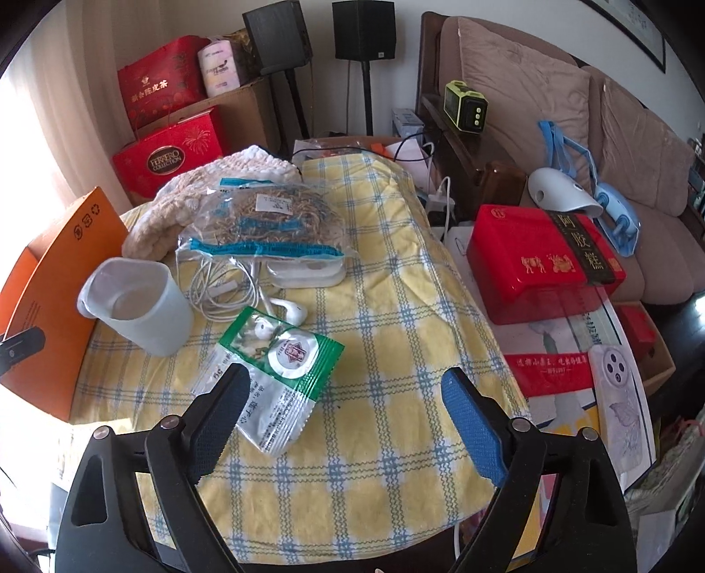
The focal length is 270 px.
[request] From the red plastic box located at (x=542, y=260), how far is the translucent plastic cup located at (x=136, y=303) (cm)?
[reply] 36.7 cm.
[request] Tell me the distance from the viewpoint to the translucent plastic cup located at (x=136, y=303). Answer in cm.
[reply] 17.1 cm.
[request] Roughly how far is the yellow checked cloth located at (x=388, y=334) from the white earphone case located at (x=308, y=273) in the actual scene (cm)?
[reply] 7.0 cm.
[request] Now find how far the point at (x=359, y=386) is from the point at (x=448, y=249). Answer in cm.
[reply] 24.3 cm.
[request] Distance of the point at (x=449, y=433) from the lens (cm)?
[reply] 12.8 cm.
